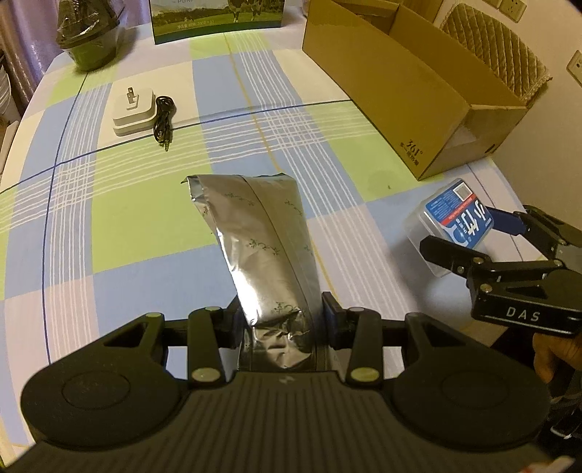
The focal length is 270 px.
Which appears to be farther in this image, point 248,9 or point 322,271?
point 248,9

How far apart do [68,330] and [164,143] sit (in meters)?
0.24

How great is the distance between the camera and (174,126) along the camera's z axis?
310 millimetres

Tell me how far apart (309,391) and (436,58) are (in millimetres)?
563

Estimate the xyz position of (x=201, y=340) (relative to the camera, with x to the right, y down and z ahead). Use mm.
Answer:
(-27, 34, 77)

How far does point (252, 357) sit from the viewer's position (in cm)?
10.8

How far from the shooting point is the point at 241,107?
0.34 meters

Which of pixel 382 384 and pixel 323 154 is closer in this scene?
pixel 382 384

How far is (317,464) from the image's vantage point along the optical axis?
0.04 meters

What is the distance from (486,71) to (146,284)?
56.0 cm

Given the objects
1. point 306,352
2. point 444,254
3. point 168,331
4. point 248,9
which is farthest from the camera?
point 248,9

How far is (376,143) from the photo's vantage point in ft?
1.11

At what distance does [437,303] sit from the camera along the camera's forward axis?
0.24 meters

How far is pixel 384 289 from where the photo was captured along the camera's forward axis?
24.5 centimetres

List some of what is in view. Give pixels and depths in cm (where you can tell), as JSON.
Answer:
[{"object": "checked tablecloth", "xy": [127, 218], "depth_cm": 24.7}, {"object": "coiled black cable", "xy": [164, 120]}, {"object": "silver foil pouch", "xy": [262, 240], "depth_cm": 12.1}]

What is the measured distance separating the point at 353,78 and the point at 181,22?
0.36m

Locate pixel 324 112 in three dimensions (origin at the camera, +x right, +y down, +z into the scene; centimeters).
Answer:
(5.3, -16.7, 35.3)

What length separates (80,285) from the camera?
0.681ft
